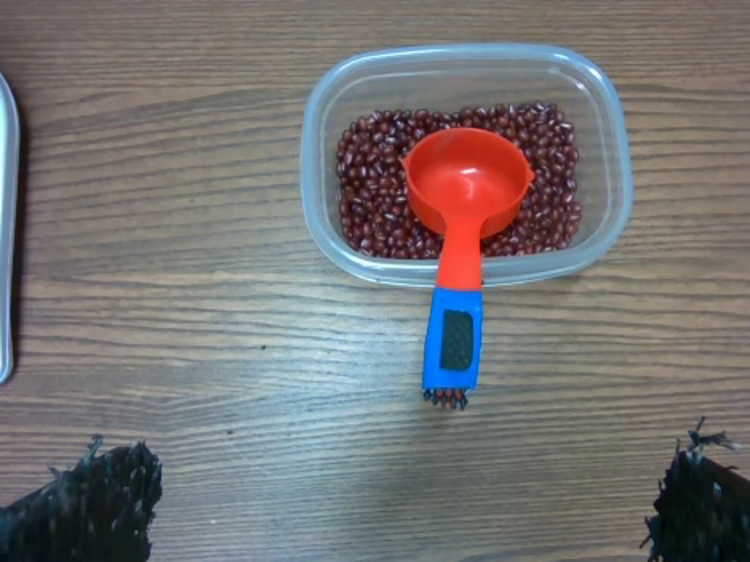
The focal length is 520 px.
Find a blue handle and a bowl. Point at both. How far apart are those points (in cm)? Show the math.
Blue handle: at (453, 330), depth ≈ 21.8 cm
Bowl: at (448, 77), depth ≈ 26.9 cm
Offset in the image plane ≈ 12.7 cm
Depth offset = 26.9 - 21.8 = 5.1 cm
Distance = sqrt(offset in the image plane^2 + depth offset^2) = sqrt(12.7^2 + 5.1^2) = 13.7 cm
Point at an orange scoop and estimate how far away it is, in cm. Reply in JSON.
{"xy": [467, 167], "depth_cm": 29.4}
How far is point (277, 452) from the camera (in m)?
0.295
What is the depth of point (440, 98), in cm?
28.7
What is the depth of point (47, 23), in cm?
33.4
